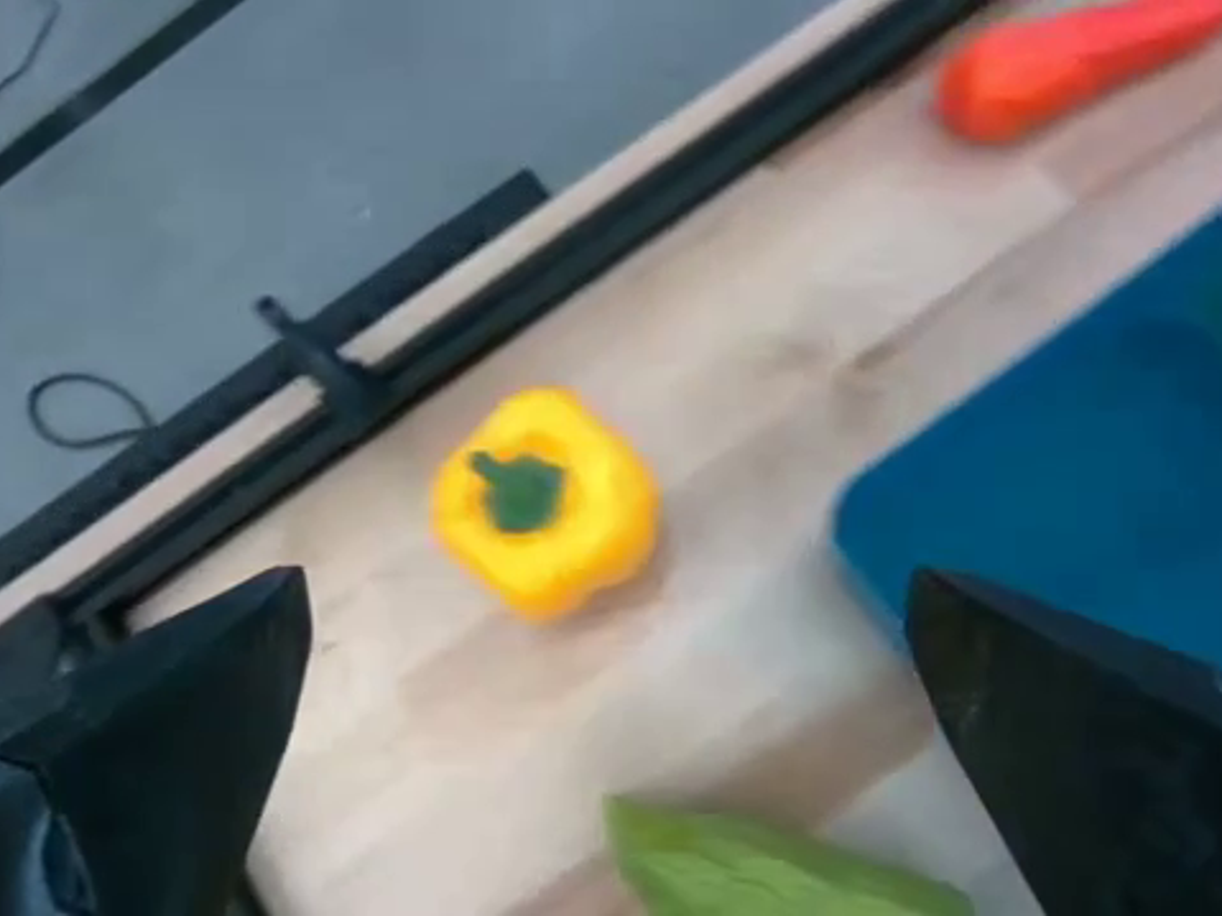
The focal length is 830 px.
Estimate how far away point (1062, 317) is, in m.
0.327
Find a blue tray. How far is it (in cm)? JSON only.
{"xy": [1123, 483], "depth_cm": 30.8}
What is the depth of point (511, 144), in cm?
139.7
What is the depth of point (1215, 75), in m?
0.338
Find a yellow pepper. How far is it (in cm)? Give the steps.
Pixel: (544, 483)
Edges: (472, 434), (624, 577)
Size in the image = √((624 - 472)² + (577 - 434)²) = 209 px
Physical size ≈ 7.2 cm
Depth = focal length × physical size / size in the image = 830 × 7.2 / 209 = 28.6 cm
